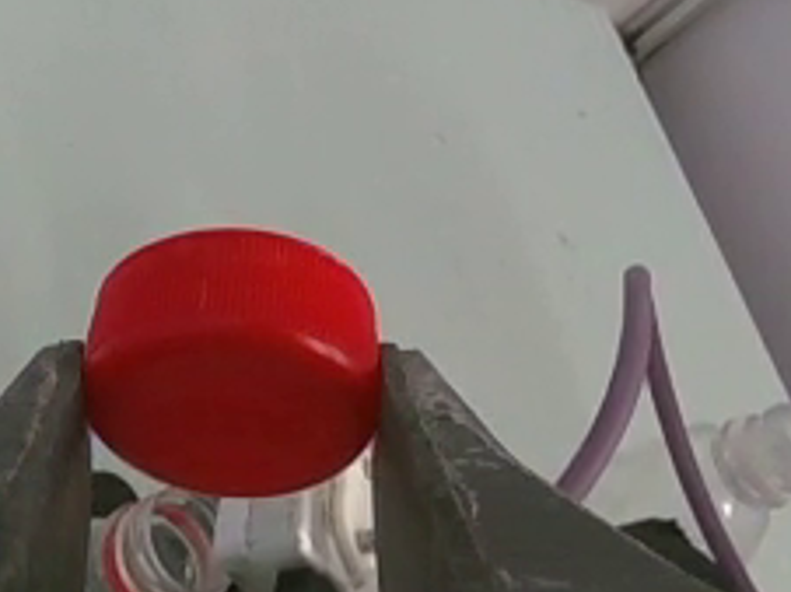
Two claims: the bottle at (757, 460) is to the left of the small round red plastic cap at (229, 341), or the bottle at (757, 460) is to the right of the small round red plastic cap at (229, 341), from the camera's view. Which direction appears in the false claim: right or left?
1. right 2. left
2
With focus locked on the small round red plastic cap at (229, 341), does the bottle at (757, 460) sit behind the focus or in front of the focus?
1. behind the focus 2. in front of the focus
1
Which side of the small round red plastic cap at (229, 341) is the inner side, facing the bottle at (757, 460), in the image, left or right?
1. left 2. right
2
